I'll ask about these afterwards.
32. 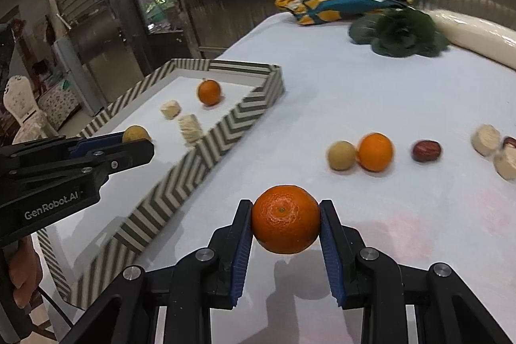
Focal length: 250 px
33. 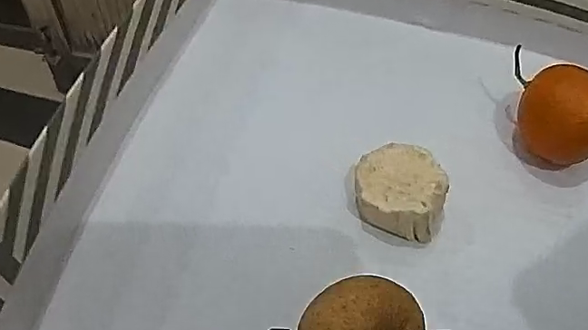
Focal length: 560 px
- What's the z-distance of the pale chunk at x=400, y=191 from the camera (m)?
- 0.152 m
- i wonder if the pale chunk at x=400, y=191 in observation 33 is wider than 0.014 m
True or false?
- True
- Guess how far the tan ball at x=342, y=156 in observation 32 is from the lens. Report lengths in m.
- 0.194 m
